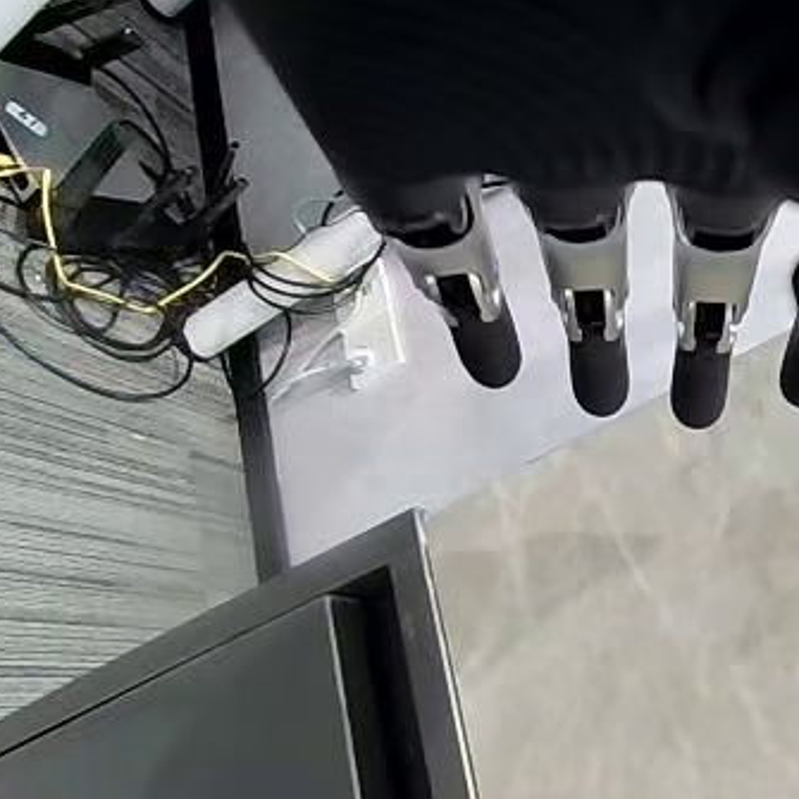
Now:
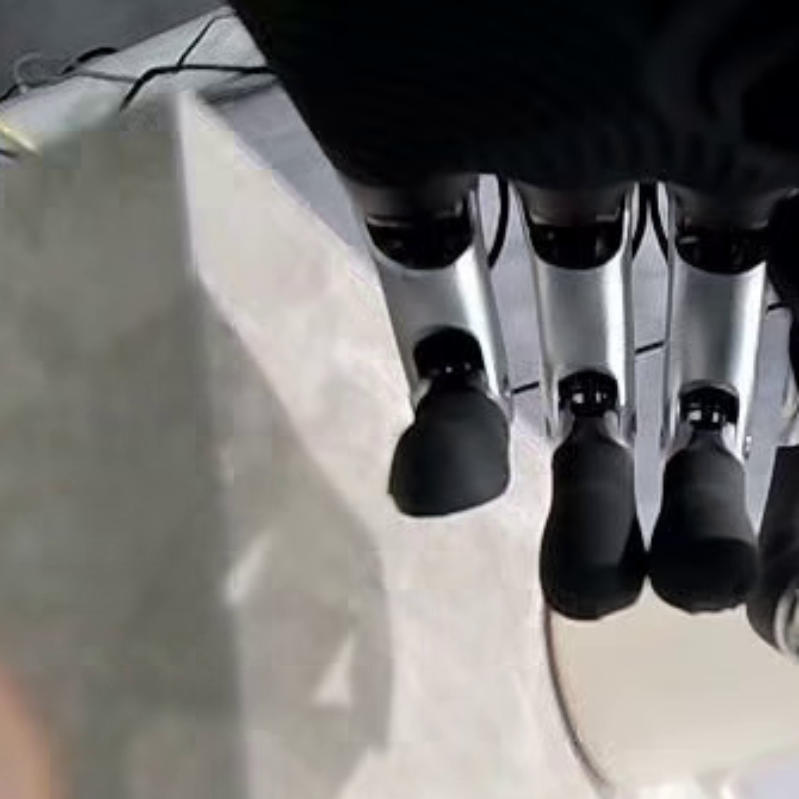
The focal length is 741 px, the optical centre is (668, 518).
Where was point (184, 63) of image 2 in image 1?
hidden
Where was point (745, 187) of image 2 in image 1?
on the gripper
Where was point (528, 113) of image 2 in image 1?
on the gripper
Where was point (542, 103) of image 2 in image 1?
on the gripper
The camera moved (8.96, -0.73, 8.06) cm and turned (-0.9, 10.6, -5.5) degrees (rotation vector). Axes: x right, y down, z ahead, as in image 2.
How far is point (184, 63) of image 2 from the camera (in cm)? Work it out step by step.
Match in image 1: hidden, so can't triangulate
Depth by eye ~ 70.1 cm
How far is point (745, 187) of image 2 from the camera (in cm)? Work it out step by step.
Match in image 1: it moves with the camera, so can't triangulate
Depth by eye ~ 7.9 cm
